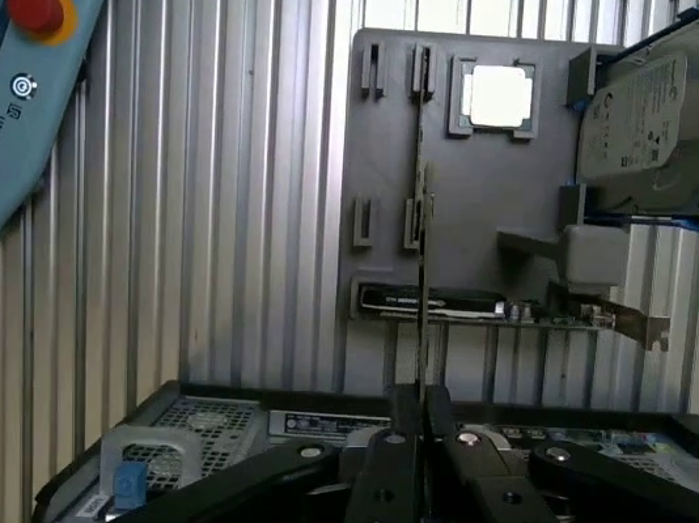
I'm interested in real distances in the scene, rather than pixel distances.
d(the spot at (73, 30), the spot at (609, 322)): 39 centimetres.
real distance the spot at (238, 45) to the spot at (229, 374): 25 centimetres.
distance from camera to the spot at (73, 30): 34 centimetres.
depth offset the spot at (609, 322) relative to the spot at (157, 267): -9 centimetres.
